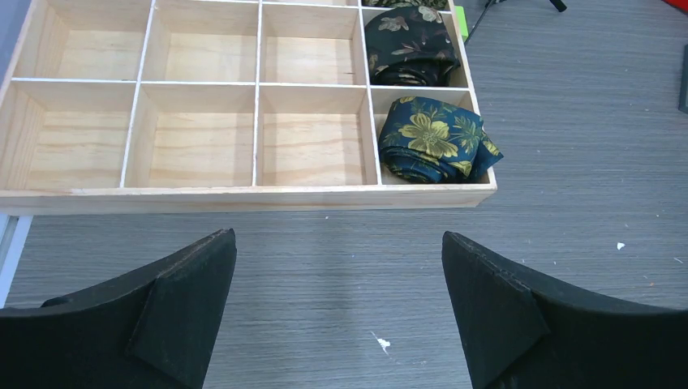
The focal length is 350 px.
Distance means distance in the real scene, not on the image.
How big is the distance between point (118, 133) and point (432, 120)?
1.027 feet

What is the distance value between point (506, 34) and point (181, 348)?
1.717ft

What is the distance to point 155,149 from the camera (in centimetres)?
35.0

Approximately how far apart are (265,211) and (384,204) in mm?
116

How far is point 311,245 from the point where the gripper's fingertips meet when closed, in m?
0.191

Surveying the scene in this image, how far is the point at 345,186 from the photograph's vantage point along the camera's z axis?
0.307 metres

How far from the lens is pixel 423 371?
307 millimetres

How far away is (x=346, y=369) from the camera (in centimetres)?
30.1

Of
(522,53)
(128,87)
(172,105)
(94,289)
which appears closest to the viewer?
(94,289)

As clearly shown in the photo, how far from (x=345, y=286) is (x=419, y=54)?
0.776 ft

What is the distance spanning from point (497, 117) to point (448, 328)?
25.0 cm

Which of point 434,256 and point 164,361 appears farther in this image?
point 434,256

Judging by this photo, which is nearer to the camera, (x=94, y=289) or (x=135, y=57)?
(x=94, y=289)

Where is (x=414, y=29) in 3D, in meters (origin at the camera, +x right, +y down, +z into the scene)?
(0.072, -0.171, 0.356)

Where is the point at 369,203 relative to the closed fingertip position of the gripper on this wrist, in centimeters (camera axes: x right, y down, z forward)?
(2.7, -1.2, 18.9)

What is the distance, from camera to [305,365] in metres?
0.299

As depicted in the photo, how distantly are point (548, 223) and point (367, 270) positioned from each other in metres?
0.205

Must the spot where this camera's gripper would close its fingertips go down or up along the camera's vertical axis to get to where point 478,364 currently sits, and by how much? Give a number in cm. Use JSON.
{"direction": "down", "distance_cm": 3.6}

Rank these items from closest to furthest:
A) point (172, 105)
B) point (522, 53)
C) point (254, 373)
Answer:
point (254, 373), point (172, 105), point (522, 53)

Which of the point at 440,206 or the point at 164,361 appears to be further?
the point at 440,206

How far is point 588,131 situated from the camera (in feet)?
1.388

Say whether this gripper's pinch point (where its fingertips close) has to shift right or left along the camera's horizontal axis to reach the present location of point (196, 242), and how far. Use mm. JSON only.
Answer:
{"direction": "left", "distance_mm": 51}

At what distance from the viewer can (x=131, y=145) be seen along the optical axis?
0.994ft

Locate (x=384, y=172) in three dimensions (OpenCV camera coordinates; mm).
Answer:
(42, -26, 366)

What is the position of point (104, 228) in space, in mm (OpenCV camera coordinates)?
(-221, 30, 320)

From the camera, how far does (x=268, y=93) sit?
0.348m

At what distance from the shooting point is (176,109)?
14.27 inches
